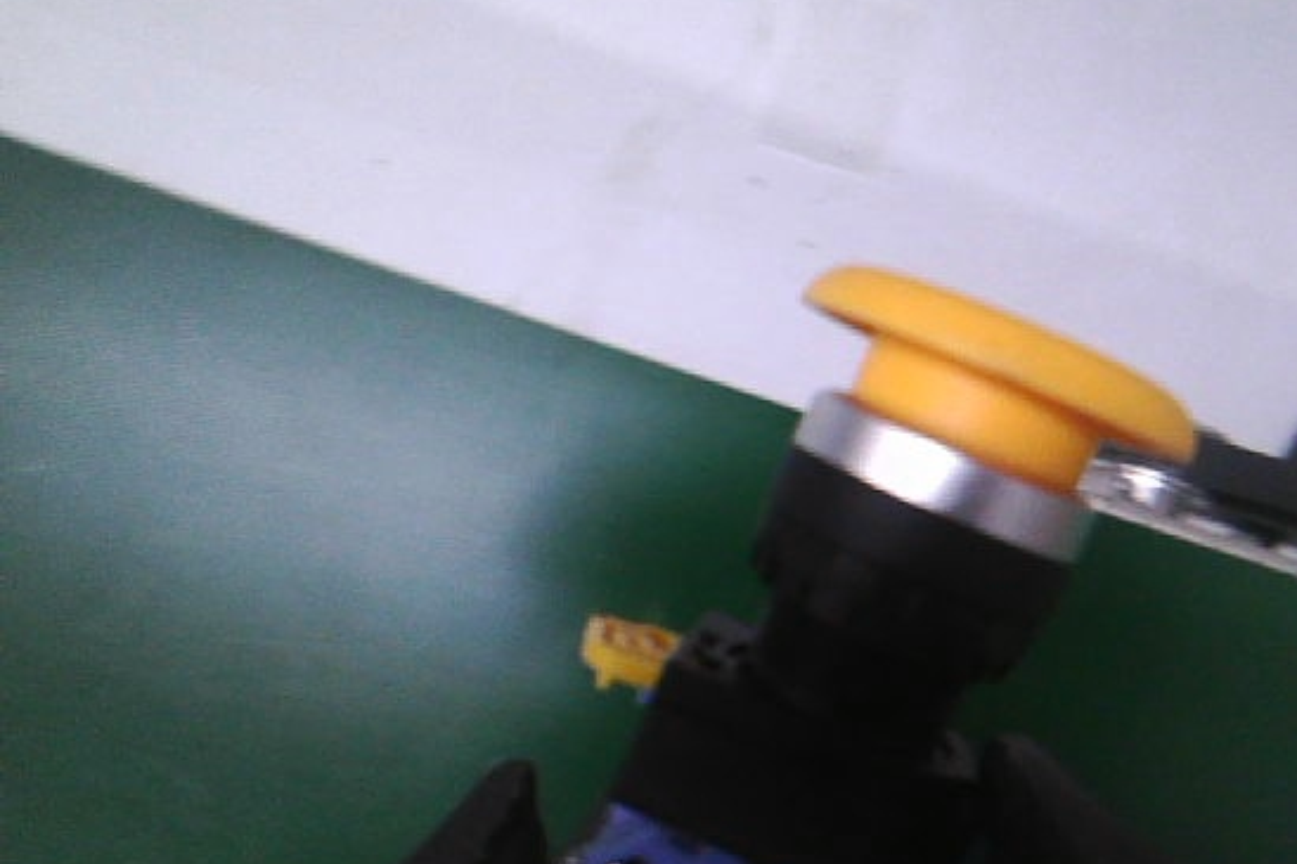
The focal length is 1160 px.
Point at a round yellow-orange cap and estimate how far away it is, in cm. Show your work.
Location: (981, 379)
Endpoints: (965, 452), (1023, 319)
Apparent size = sqrt((1023 - 965)^2 + (452 - 319)^2) = 145 px
Actual size: about 1.2 cm
Depth = focal length * actual size / apparent size = 1160 * 1.2 / 145 = 9.6 cm
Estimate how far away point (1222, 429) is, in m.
0.287
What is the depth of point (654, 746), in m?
0.107
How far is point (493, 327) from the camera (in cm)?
20.4
